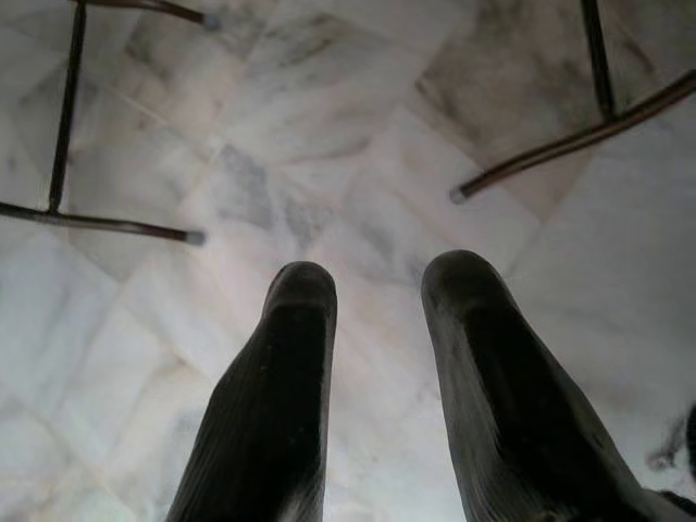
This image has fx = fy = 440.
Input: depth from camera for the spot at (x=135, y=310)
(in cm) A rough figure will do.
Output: approximately 84cm
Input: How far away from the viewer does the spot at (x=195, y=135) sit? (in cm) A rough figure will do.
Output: approximately 89cm
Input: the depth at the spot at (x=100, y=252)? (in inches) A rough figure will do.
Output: approximately 35in
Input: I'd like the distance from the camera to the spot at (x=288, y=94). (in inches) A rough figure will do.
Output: approximately 34in
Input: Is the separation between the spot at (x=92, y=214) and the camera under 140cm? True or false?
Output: true
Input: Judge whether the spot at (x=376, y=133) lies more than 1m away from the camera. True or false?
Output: false
